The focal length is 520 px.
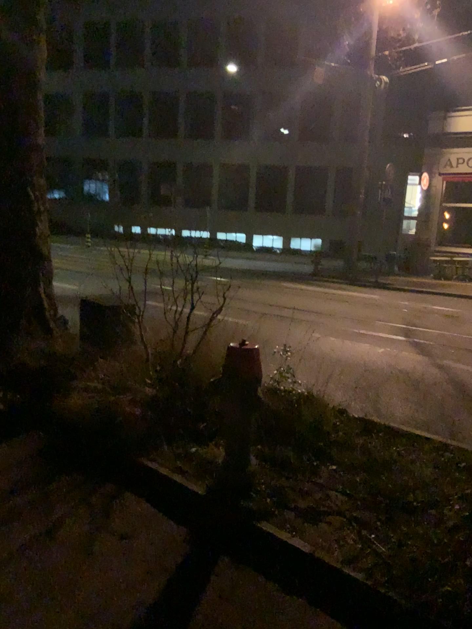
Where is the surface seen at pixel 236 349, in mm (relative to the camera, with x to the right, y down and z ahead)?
(5, 213, 2703)

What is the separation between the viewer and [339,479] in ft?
9.43

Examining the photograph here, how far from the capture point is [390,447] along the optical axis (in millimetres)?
3205

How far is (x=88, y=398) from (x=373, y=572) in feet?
7.14

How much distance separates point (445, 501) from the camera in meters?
2.37

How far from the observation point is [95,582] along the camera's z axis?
2.16 m

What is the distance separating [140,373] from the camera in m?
3.94

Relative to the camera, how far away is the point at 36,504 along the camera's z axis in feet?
8.98

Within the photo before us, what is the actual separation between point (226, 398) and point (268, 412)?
82 cm

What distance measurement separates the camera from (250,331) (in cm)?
412

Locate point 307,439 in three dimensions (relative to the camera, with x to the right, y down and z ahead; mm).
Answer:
(456, 834, 3305)

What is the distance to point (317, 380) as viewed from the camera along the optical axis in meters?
3.80

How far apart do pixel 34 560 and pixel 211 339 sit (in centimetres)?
208

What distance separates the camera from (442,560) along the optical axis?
2.11 meters

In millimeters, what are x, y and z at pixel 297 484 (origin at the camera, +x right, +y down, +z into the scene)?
(336, 950, 2822)
